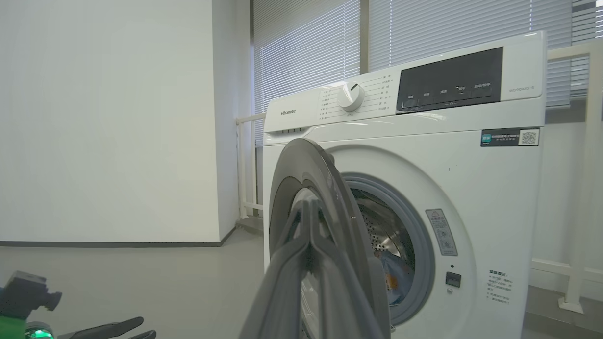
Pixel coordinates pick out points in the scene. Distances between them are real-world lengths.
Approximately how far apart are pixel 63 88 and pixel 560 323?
2.557 meters

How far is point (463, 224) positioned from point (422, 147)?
12.4cm

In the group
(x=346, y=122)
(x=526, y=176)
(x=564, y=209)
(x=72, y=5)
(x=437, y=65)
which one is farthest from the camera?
(x=72, y=5)

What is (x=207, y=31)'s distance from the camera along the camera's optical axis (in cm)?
137.2

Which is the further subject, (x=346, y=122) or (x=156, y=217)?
(x=156, y=217)

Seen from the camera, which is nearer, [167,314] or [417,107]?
[417,107]

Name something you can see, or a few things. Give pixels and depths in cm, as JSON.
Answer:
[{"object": "white wall", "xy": [101, 114], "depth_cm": 138.1}]

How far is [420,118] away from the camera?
35.9 cm

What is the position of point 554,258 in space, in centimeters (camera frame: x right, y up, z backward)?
(95.3, -33.6, -86.5)

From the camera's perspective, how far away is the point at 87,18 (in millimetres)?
1309

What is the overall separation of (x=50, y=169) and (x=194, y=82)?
101.4 cm

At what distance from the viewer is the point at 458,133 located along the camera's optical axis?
1.077 ft

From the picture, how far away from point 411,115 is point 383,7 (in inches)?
43.47

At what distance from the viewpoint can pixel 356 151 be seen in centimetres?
43.9

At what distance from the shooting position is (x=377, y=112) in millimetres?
399

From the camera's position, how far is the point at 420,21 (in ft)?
3.490

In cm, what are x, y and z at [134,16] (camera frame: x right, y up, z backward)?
(-95.6, 87.6, -133.7)

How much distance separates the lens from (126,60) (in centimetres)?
136.1
